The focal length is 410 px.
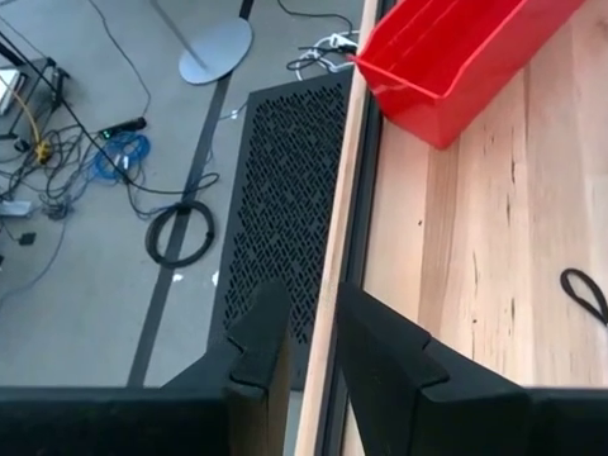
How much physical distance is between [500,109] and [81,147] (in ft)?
7.257

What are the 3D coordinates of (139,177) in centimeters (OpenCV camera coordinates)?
(-74.9, -22.8, 183.4)

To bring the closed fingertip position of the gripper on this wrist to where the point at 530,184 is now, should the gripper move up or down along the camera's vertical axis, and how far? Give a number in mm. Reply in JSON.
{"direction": "up", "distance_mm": 60}

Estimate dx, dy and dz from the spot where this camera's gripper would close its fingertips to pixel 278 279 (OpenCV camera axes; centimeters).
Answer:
(-4.8, 6.4, 56.3)

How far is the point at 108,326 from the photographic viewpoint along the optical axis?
154.7 cm

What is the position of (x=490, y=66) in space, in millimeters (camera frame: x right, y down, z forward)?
(166, -144, 374)

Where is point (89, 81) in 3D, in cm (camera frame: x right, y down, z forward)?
(-127.0, -86.5, 235.7)

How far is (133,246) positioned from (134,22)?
1.566 meters

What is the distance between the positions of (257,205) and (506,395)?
0.724 m

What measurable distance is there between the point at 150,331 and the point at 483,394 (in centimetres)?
156.5

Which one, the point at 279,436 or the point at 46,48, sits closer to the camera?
the point at 279,436

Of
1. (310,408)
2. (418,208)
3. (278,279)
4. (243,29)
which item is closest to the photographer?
(310,408)

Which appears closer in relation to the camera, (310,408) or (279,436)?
(279,436)

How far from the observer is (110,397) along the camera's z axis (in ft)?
0.109

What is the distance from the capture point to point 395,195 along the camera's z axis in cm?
42.9

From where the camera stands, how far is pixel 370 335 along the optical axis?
0.081 meters

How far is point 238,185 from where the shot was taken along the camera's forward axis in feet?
2.614

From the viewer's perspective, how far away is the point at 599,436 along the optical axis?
0.122 ft

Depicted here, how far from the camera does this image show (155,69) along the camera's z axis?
84.45 inches

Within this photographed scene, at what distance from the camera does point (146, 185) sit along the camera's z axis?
179.4cm

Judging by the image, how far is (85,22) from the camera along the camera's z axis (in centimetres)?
269.0

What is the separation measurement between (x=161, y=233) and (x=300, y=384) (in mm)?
1212

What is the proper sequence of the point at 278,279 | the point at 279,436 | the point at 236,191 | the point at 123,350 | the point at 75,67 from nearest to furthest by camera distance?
the point at 279,436 → the point at 278,279 → the point at 236,191 → the point at 123,350 → the point at 75,67

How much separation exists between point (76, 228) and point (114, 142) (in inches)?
18.39

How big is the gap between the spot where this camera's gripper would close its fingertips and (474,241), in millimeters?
310

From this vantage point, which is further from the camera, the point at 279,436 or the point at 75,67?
the point at 75,67

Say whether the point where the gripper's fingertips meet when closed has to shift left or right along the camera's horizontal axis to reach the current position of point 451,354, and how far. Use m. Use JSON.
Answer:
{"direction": "right", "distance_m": 0.020}
